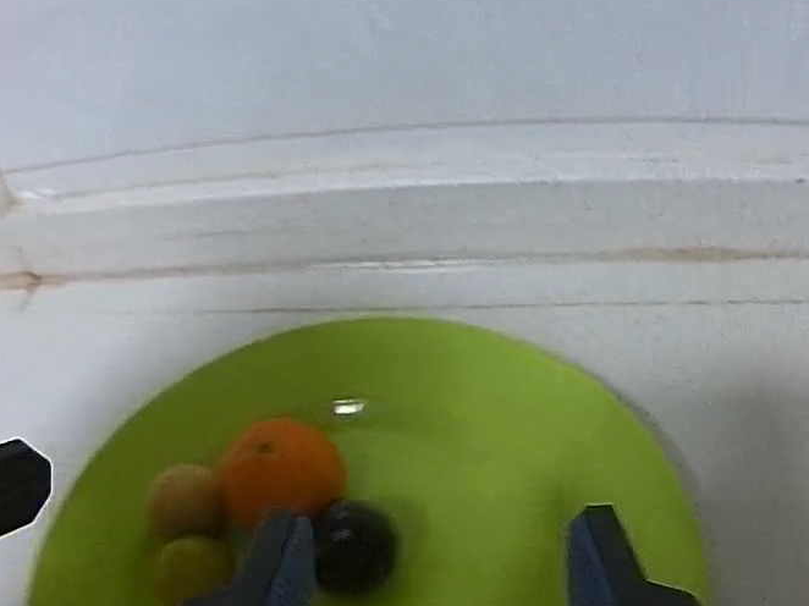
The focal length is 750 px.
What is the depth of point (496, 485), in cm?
24.8
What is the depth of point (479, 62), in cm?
28.6
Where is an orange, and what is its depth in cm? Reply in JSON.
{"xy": [281, 462], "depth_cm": 22.8}
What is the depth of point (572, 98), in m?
0.293
